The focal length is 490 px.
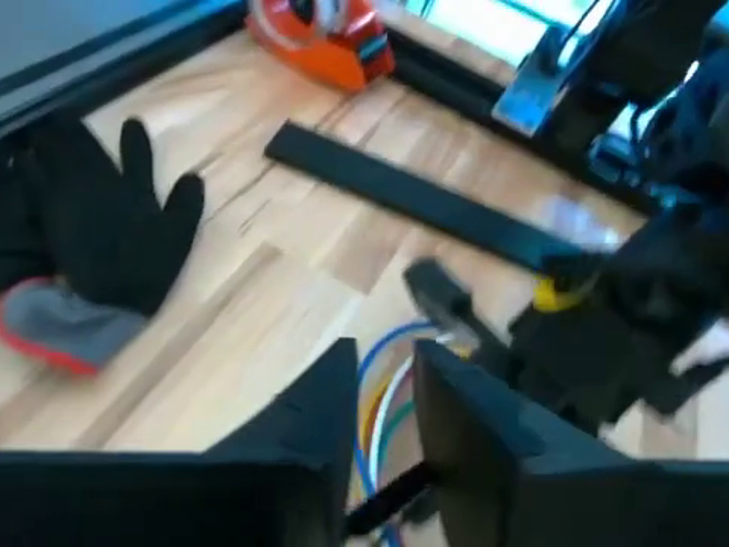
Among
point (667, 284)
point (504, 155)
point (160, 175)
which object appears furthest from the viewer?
point (504, 155)

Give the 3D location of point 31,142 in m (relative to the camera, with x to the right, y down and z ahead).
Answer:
(-0.240, -0.094, 0.341)

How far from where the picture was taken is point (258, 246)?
0.36 m

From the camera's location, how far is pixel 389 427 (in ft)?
0.98

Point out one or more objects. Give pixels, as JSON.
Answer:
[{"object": "wires", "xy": [375, 439]}]

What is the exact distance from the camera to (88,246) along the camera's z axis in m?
0.27

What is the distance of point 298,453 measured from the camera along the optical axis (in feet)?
0.19

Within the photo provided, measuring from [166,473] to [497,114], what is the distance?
52.4 cm

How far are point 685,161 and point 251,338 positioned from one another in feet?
0.82

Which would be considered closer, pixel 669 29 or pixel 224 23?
pixel 669 29

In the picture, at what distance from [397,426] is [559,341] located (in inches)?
4.72

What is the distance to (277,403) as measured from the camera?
0.07 m

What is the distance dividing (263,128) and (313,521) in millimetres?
427

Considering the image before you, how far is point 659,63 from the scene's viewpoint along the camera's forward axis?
41.8 cm

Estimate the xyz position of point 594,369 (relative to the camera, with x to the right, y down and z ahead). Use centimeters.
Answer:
(10.1, 4.3, 21.9)

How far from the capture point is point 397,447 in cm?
29.4

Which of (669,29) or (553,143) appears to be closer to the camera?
(669,29)

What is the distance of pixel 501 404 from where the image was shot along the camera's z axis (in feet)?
0.24
